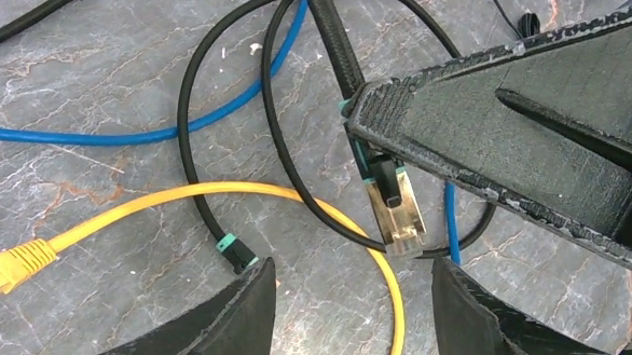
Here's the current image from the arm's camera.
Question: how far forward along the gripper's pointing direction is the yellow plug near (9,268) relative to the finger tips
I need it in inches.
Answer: 0.6 inches

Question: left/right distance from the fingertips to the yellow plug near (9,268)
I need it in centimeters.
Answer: 13.2 centimeters left

